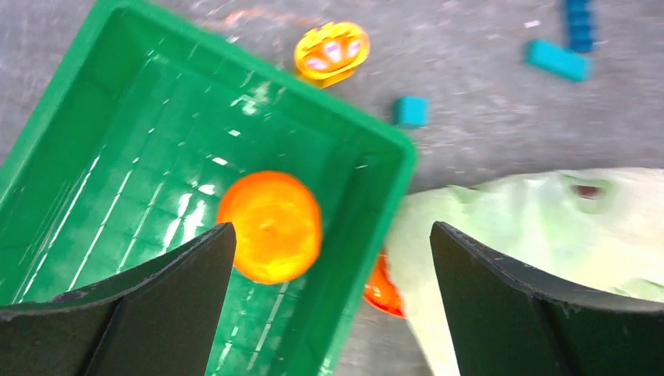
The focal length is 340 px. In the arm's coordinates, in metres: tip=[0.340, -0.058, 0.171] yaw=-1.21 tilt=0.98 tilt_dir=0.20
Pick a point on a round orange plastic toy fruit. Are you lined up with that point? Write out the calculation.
Round orange plastic toy fruit: at (270, 209)
Spot straight below the gripper: (301, 226)
Gap right in the image ≈ -0.022 m
Gap up in the image ≈ 0.012 m
Image right, in the arm's axes = (cos(yaw), sin(yaw)) = (cos(-1.21), sin(-1.21)) = (0.353, -0.936)
Image up, in the arm's axes = (-sin(yaw), cos(yaw)) = (0.936, 0.353)
Move = gap right × image right + gap up × image up = -0.022 × (0.353, -0.936) + 0.012 × (0.936, 0.353) = (0.003, 0.025) m
New position = tip + move = (0.340, -0.058) + (0.003, 0.025) = (0.343, -0.033) m
Distance to move = √(0.003² + 0.025²) = 0.025 m
Lined up (within 0.02 m)? 0.025 ≥ 0.02, so no
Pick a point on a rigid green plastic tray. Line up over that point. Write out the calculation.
Rigid green plastic tray: at (169, 115)
Spot straight below the gripper: (301, 226)
Gap right in the image ≈ -0.103 m
Gap up in the image ≈ 0.091 m
Image right, in the arm's axes = (cos(yaw), sin(yaw)) = (cos(-1.21), sin(-1.21)) = (0.353, -0.936)
Image up, in the arm's axes = (-sin(yaw), cos(yaw)) = (0.936, 0.353)
Move = gap right × image right + gap up × image up = -0.103 × (0.353, -0.936) + 0.091 × (0.936, 0.353) = (0.049, 0.129) m
New position = tip + move = (0.340, -0.058) + (0.049, 0.129) = (0.389, 0.071) m
Distance to move = √(0.049² + 0.129²) = 0.138 m
Lined up before the move (within 0.02 m)? 0.138 ≥ 0.02, so no
